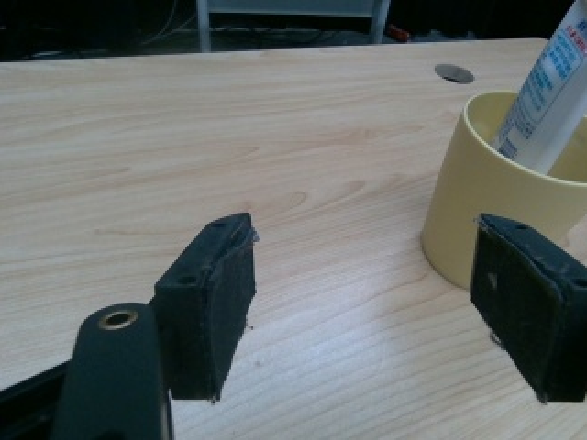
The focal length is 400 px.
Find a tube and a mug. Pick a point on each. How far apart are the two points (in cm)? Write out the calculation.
Tube: pixel (556, 77), depth ≈ 18.1 cm
Mug: pixel (516, 189), depth ≈ 19.0 cm
Gap across the image ≈ 5.3 cm
Depth gap = 19.0 − 18.1 = 0.9 cm
Distance = √(gap across the image² + depth gap²) = √(5.3² + 0.9²) = 5.4 cm
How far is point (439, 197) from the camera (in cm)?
24.3
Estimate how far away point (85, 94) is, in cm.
34.5
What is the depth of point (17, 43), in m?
1.426
